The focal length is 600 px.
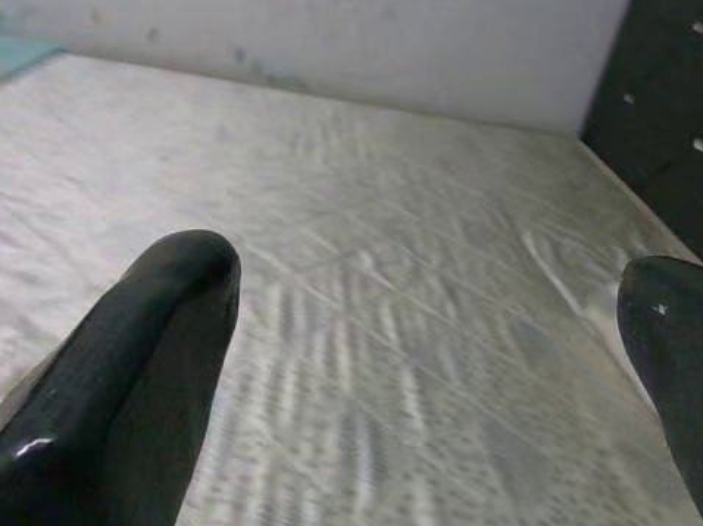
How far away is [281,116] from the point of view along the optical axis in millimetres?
1188

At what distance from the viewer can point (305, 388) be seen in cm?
59.8

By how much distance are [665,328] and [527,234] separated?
0.913 metres

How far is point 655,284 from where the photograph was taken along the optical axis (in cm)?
8.9

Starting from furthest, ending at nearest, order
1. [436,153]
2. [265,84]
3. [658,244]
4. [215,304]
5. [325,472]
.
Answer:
[265,84] > [436,153] > [658,244] > [325,472] > [215,304]

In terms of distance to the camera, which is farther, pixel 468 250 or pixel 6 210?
pixel 468 250

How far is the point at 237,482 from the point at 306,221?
1.445 feet

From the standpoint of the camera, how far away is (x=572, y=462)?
1.910 feet

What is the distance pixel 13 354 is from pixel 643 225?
0.997m

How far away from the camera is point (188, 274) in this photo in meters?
0.084

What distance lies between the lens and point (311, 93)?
53.46 inches

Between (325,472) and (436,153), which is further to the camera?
(436,153)

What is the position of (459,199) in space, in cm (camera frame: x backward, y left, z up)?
(-102.7, -18.9, 11.2)

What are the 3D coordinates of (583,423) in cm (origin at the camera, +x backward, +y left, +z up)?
(-62.8, -24.7, -17.1)

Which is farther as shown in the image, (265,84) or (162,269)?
(265,84)

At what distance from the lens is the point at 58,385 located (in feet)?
0.215

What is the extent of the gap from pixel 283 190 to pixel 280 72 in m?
0.507

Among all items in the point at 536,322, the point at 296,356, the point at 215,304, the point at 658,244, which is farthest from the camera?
the point at 658,244

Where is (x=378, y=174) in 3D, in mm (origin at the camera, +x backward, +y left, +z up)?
(-1054, -49, 158)

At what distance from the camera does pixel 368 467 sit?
0.535m

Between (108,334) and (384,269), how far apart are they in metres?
0.735

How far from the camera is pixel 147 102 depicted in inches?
44.24

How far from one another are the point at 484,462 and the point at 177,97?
36.18 inches
